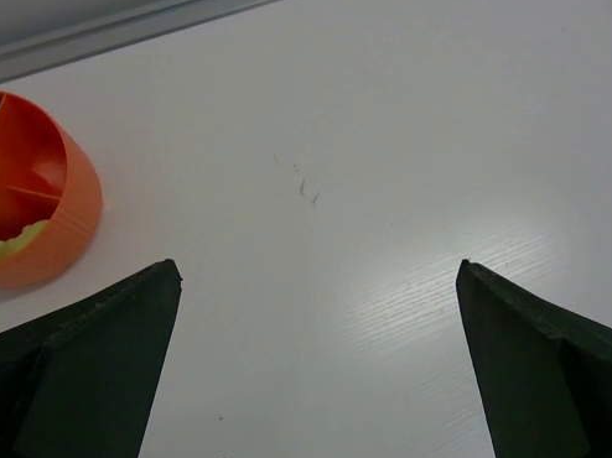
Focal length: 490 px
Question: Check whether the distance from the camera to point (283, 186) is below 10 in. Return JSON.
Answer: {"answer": false}

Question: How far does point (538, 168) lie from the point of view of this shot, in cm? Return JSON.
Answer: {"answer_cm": 49.0}

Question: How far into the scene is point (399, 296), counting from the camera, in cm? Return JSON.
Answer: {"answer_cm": 45.2}

